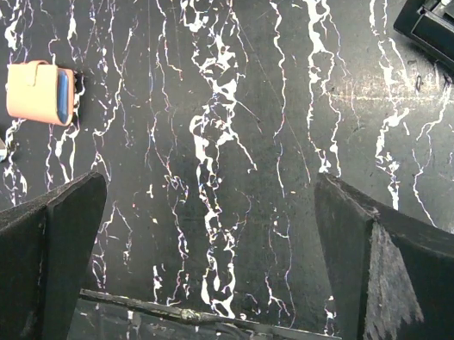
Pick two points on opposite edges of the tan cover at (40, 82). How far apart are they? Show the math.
Physical size ≈ 7.7 cm
Edges: (38, 120), (42, 61)
Size in pixels = √((42 − 38)² + (120 − 61)²) = 59 px
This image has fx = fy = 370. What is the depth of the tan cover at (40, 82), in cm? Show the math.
Distance from the camera = focal length × physical size / size in pixels = 370 × 7.7 / 59 = 48.3 cm
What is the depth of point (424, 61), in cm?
31.3
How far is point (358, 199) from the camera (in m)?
0.109
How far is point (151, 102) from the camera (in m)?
0.435
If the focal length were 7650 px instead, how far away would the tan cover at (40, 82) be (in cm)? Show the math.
Distance from the camera = focal length × physical size / size in pixels = 7650 × 7.7 / 59 = 998.4 cm
